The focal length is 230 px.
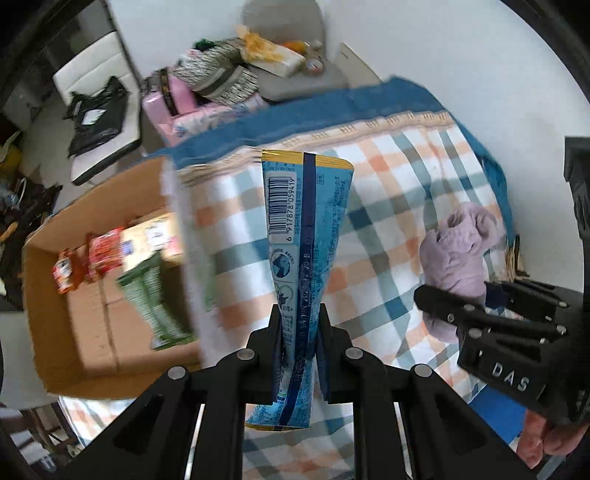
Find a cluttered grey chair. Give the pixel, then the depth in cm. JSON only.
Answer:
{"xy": [298, 76], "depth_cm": 77.7}

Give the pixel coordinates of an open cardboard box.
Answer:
(92, 332)

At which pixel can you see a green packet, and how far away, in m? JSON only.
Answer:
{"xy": [155, 303], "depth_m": 0.218}

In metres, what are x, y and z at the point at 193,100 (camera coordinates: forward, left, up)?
(0.771, 0.453, 0.664)

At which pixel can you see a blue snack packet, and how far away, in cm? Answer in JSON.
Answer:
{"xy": [308, 236], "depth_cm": 8.9}

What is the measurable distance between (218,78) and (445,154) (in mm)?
848

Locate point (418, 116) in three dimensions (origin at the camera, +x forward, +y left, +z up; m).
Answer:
(0.359, -0.254, 0.278)

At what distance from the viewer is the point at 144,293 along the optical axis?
0.716ft

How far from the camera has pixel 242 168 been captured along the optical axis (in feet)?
1.07

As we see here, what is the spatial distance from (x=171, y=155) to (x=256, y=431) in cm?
46.5

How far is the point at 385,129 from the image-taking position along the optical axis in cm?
34.9

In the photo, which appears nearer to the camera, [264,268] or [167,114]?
[264,268]

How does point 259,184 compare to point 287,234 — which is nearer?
point 287,234

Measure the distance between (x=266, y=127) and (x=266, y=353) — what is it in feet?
1.21

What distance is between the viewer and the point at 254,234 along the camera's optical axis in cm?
30.6

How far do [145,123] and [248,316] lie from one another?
3.287 ft

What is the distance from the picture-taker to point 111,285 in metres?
0.27

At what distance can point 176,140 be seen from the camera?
82.7 centimetres

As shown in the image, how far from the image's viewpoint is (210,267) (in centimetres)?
28.7

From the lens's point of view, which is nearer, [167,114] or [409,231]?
[409,231]

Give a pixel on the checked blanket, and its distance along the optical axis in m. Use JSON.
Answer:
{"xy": [387, 177], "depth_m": 0.332}

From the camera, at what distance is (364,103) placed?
0.37 m
